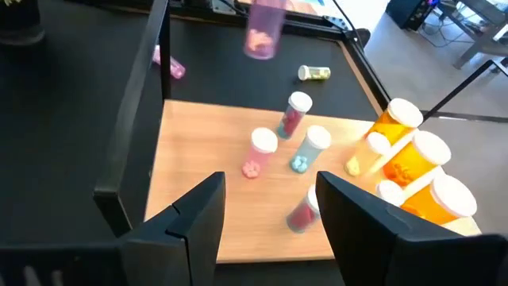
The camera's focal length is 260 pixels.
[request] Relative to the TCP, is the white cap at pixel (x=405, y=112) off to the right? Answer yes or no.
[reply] Yes
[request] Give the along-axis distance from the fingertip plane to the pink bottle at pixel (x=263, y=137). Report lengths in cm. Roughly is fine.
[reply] Close to 14 cm.
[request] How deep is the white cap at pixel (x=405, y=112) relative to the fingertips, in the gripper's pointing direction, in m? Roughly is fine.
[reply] 0.22 m along the approach axis.
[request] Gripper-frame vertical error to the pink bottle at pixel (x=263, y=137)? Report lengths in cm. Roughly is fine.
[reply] The gripper should go 3 cm down.
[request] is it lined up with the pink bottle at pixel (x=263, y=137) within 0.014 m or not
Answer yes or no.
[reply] No
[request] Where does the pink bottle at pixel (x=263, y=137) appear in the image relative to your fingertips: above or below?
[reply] The pink bottle at pixel (x=263, y=137) appears above the fingertips in the image.
